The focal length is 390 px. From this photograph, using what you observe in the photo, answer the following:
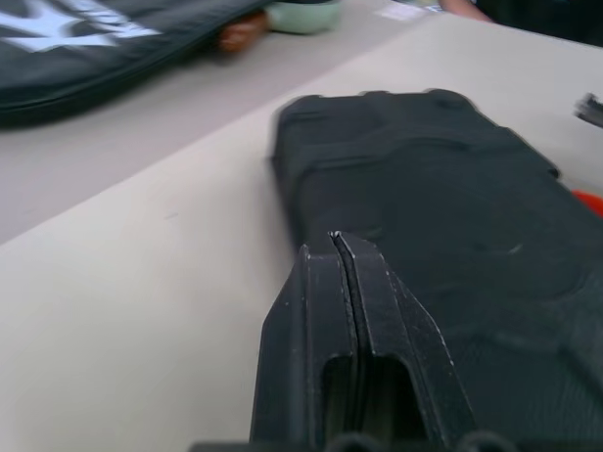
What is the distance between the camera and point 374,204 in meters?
0.158

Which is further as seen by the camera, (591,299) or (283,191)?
(283,191)

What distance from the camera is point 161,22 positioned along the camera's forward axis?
363mm

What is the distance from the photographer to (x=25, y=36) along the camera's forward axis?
0.317 metres

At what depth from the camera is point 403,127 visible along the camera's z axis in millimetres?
205

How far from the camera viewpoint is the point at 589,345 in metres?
0.108

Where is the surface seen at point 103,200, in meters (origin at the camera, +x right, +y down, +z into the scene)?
(-0.122, -0.016, 0.236)

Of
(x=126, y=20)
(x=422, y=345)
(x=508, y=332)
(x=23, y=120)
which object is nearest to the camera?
(x=422, y=345)

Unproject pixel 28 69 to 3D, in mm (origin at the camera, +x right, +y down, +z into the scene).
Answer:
(-210, -121, 293)

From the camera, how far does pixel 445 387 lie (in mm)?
56

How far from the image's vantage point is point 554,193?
6.57 inches

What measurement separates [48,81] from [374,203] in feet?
0.919

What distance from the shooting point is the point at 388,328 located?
62mm

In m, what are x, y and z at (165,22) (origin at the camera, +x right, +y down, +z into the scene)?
(-0.130, -0.196, 0.365)

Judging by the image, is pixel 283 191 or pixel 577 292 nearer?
pixel 577 292

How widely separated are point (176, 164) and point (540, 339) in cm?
23.5

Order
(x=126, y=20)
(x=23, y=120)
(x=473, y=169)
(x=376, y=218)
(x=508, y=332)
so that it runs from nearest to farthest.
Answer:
(x=508, y=332)
(x=376, y=218)
(x=473, y=169)
(x=23, y=120)
(x=126, y=20)

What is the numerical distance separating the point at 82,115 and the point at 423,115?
268 millimetres

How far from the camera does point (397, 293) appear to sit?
0.069m

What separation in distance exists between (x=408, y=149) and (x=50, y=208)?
0.684 ft

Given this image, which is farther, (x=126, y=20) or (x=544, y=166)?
(x=126, y=20)

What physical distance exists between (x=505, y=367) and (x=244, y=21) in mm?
435

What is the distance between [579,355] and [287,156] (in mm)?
142
